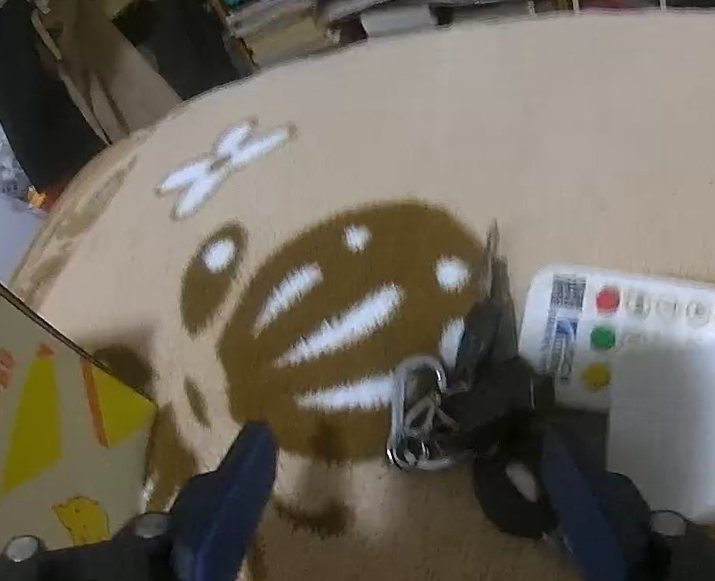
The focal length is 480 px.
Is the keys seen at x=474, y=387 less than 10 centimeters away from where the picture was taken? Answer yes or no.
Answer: No
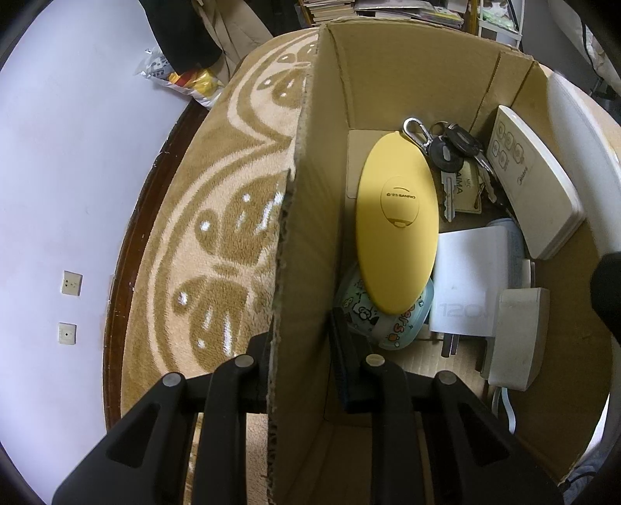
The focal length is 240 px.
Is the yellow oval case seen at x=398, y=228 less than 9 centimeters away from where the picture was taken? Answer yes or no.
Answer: No
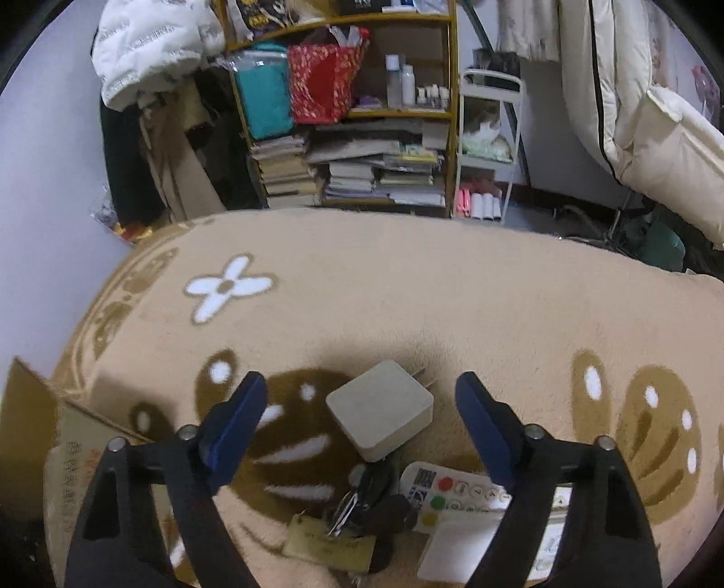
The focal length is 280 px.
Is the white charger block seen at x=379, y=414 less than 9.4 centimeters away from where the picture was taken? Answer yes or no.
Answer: No
